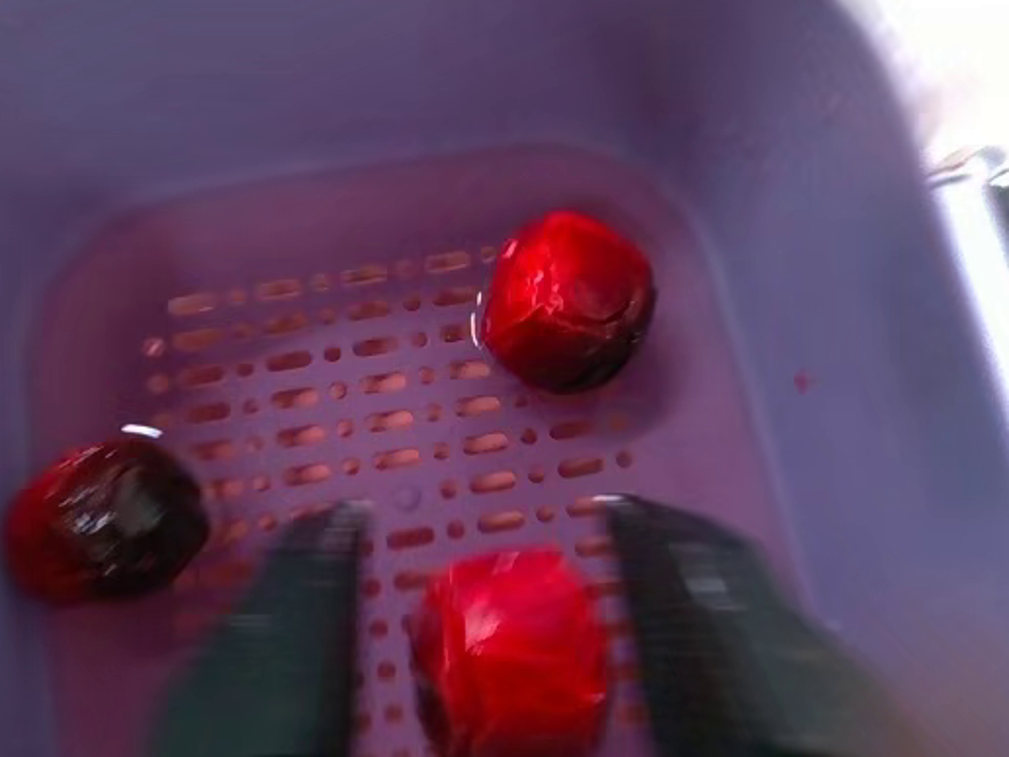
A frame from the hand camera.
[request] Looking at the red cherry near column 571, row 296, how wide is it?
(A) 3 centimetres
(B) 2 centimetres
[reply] A
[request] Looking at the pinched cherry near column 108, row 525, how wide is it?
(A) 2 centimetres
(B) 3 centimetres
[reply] B
